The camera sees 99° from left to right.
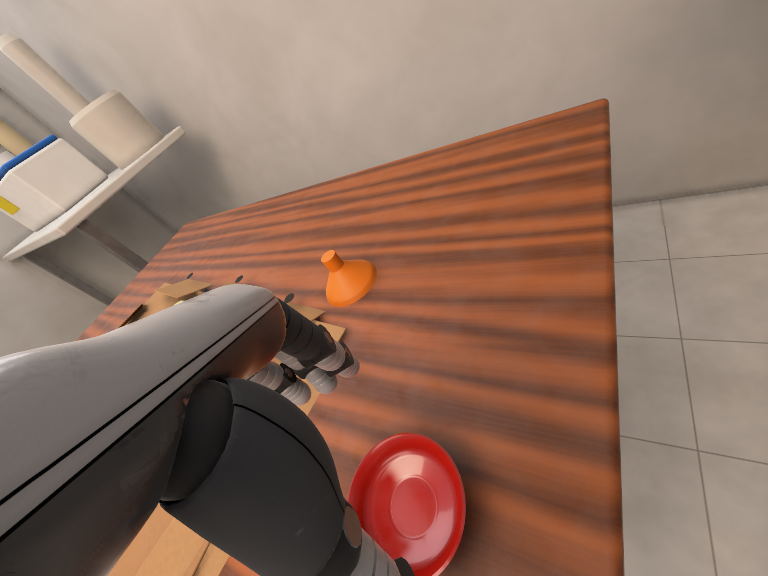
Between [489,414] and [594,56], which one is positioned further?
[594,56]

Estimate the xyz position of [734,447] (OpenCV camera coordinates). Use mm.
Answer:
(793, 361, 736)

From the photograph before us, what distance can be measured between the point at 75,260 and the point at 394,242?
2829 millimetres

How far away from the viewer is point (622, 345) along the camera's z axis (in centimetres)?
97.4

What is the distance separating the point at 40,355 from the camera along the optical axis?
68mm

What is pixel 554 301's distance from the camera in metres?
0.354

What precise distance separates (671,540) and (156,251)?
335.3 cm

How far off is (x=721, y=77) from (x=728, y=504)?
108.0 cm

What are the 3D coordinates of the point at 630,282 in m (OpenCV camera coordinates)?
(0.817, -0.018, 1.080)

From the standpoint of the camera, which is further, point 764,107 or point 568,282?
point 764,107

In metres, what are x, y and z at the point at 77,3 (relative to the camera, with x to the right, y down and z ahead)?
(-1.310, -1.216, 1.391)

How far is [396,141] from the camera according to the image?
140.2cm

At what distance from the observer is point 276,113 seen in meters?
1.496

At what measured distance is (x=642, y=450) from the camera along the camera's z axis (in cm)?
80.7

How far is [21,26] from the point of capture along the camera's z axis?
5.236 ft

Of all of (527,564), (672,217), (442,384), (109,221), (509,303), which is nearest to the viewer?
(527,564)

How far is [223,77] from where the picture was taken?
56.65 inches

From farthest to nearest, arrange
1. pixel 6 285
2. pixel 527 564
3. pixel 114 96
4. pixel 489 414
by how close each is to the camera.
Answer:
pixel 6 285 → pixel 114 96 → pixel 489 414 → pixel 527 564

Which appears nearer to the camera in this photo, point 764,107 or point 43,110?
point 764,107

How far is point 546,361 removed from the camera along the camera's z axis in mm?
319

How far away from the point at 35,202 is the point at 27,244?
21.2cm

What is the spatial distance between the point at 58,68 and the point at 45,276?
51.38 inches

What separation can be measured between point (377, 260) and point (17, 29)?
2439mm
